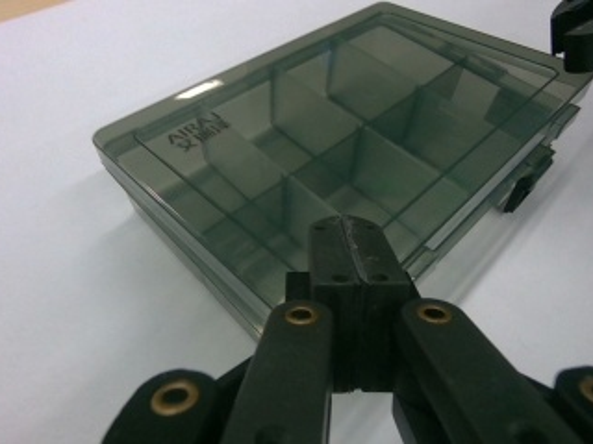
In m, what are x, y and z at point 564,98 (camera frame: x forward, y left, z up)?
(0.202, -0.138, 0.064)

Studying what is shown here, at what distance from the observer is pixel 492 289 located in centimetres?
18.5

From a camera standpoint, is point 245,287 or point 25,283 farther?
point 25,283

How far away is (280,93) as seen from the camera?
21.6 centimetres

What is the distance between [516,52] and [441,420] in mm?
222

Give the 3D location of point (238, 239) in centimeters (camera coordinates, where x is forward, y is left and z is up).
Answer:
(17.1, 2.4, -0.7)

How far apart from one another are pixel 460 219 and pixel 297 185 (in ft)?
0.216

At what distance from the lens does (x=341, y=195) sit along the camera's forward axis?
0.698 ft

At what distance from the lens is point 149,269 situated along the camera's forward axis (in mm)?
184

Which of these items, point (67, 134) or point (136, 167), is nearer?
point (136, 167)

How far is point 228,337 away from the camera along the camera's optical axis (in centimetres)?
16.8

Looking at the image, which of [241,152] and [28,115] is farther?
[28,115]

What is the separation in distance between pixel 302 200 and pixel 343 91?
114 millimetres

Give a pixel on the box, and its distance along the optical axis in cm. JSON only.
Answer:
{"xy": [343, 147], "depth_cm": 18.5}

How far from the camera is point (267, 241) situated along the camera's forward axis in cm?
19.1

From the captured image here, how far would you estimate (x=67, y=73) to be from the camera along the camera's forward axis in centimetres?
26.9

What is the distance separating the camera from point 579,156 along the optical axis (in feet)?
0.808

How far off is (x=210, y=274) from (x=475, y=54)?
0.196 m
